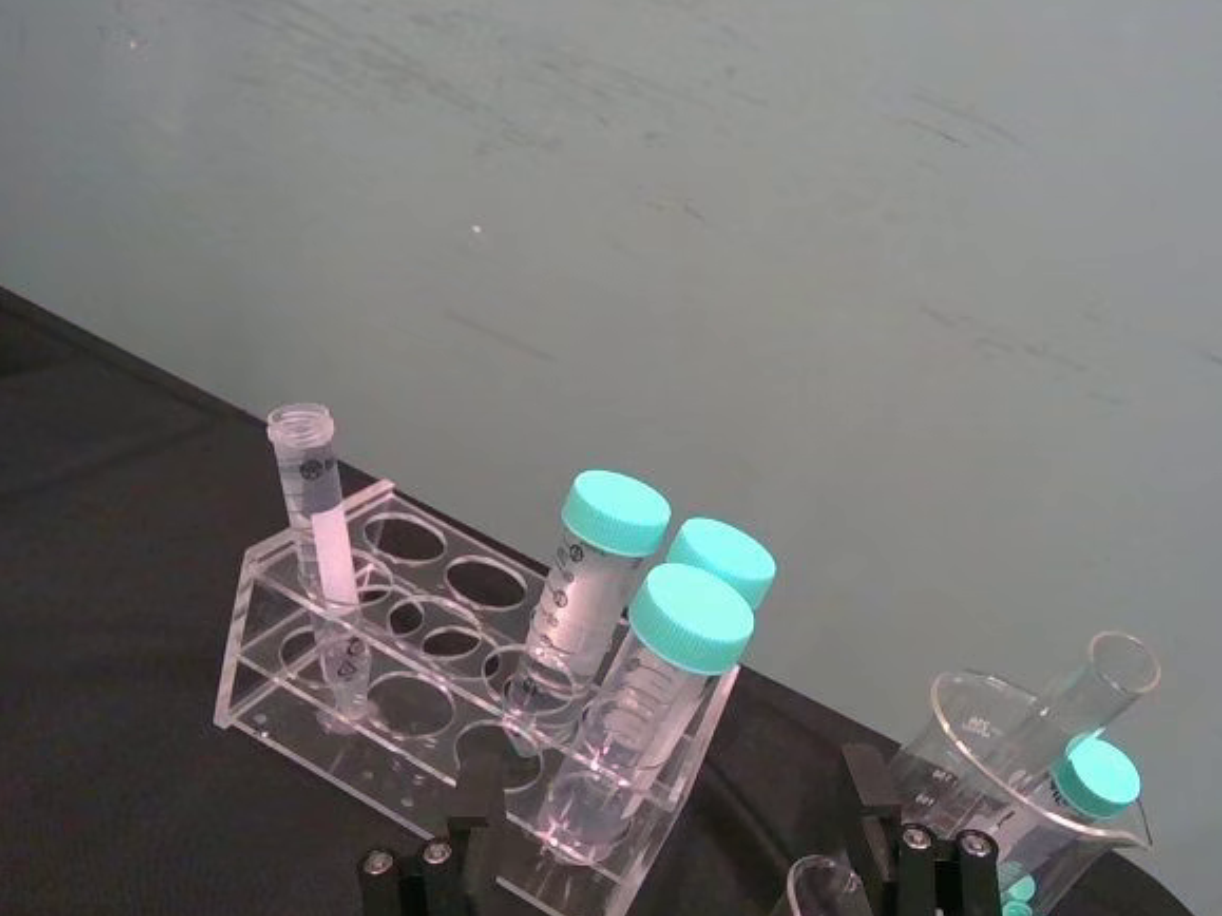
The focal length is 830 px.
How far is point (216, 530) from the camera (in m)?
0.38
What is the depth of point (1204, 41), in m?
0.56
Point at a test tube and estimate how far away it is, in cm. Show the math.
Location: (296, 427)
Edges: (299, 567), (350, 556)
Apparent span = sqrt((350 - 299)^2 + (567 - 556)^2) = 52 px
Physical span: about 1.6 cm
Distance = focal length * physical span / apparent span = 830 * 1.6 / 52 = 25.5 cm
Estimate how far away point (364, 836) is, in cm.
27.3
